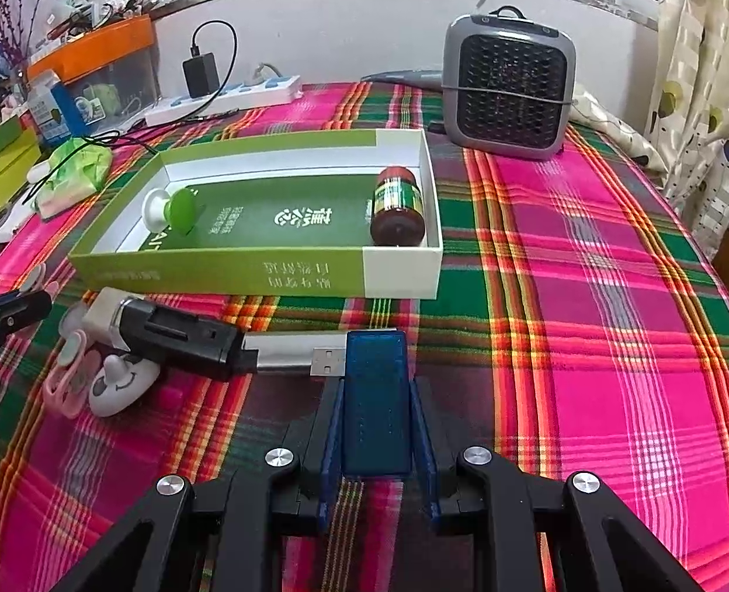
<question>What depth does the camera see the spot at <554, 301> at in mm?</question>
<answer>181</answer>
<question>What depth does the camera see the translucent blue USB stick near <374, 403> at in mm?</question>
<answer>111</answer>
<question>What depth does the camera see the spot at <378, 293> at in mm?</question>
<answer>186</answer>
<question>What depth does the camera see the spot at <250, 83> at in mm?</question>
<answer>445</answer>
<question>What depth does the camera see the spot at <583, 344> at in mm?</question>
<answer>161</answer>
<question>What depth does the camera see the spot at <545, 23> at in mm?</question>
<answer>455</answer>
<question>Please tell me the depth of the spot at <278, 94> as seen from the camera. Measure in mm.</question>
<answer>427</answer>
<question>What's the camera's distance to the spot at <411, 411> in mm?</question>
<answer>107</answer>
